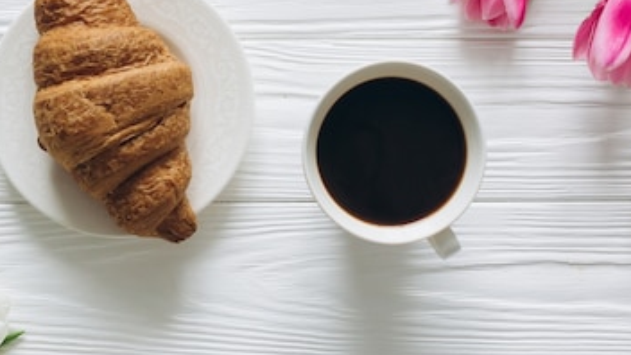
Estimate depth: the pink tulip at (621,31). Give it in cm. Reply in plain English.
Close to 81.3 cm.
Estimate the camera's range to the white plate at (205,108). Give it in cm. Reply in plain English.
That's 84.0 cm.
In this picture, how far from the camera is the coffee cup at (395,155)? Give it in cm. Reply in plain English.
81.0 cm from the camera.
From where this photo was taken, how far away is the croissant at (113,103)? Give it in cm. Reply in plain English.
Depth: 79.0 cm.
I'm checking: pixel (354,160) further than 40 cm from the camera? True or false?
true
Pixel (244,155) is less than 200 cm from camera, true? True or false?
true
